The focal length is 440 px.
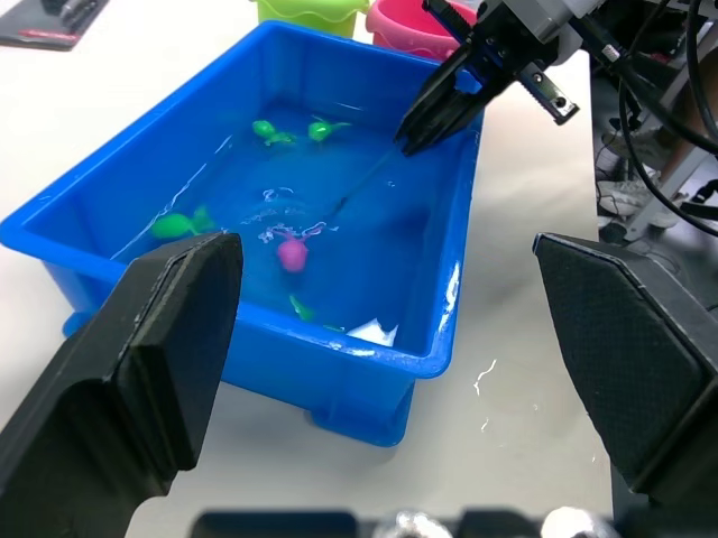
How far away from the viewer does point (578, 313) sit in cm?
8.2

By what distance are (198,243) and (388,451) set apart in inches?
6.35

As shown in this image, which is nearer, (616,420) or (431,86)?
(616,420)

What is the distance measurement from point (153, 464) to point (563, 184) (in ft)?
1.32

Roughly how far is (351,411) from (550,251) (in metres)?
0.13

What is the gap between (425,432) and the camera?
213 mm

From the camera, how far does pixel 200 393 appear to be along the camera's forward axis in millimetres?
70

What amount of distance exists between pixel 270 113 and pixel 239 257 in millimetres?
293

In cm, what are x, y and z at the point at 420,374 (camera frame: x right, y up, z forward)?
(2.3, -3.7, 15.4)

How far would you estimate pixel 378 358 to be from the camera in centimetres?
15.4

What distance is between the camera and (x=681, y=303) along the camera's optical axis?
0.06 metres

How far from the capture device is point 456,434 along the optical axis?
214mm

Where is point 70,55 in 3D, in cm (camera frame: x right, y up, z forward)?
(-27.2, 20.4, 41.3)

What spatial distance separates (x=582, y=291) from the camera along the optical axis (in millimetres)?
80

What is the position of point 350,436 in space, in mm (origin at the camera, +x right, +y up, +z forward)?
(-2, -76, 198)

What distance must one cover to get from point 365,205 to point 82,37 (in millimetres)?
369

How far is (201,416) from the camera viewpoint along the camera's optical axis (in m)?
0.07

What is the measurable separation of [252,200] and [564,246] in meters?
0.23

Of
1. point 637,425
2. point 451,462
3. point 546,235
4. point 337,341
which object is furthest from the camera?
point 451,462

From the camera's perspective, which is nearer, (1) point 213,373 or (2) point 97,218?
(1) point 213,373

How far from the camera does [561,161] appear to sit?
40.9 cm

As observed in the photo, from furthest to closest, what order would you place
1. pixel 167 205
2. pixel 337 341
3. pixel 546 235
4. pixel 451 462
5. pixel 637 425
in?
pixel 167 205
pixel 451 462
pixel 337 341
pixel 546 235
pixel 637 425
